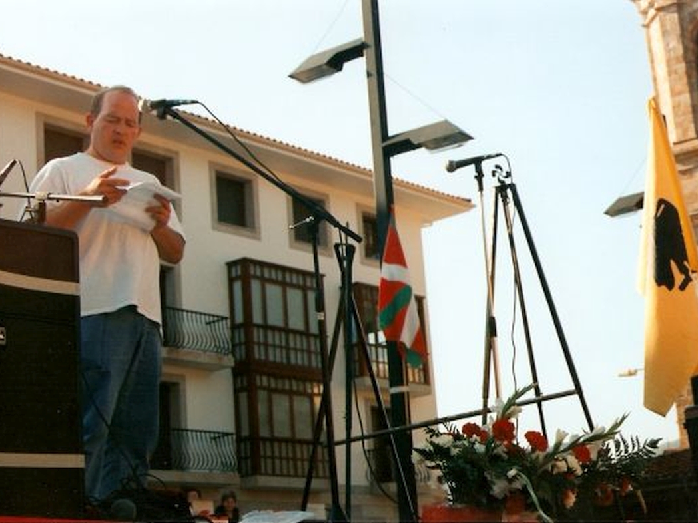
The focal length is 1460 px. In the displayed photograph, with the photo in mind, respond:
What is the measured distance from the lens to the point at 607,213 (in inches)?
445

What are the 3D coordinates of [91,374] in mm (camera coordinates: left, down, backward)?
(977, 429, -5526)

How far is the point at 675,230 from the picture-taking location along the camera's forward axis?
29.9 feet

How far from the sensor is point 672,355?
8.37 m

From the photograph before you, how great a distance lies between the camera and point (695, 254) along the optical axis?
9060 millimetres

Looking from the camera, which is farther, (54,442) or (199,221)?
(199,221)

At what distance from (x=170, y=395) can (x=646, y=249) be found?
18.4 meters

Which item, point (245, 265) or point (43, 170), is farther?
point (245, 265)

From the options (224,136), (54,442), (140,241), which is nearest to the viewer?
(54,442)

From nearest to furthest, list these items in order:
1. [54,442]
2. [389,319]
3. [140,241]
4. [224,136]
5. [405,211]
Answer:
1. [54,442]
2. [140,241]
3. [389,319]
4. [224,136]
5. [405,211]

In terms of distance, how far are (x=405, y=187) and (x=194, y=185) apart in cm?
442

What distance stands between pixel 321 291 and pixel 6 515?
6.15ft

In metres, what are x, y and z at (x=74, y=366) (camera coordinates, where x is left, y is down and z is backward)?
(0.95, 0.37, -5.05)

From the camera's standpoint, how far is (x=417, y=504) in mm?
5123

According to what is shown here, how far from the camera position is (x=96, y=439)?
5.48 metres

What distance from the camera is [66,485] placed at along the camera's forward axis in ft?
16.1

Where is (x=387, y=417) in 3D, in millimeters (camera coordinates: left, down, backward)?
(-170, 683, -6368)

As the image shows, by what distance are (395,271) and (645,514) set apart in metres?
1.68

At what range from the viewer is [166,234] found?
5.93 m

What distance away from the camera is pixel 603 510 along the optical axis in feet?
20.5

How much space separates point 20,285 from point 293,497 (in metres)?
23.0

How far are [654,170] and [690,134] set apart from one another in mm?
25022
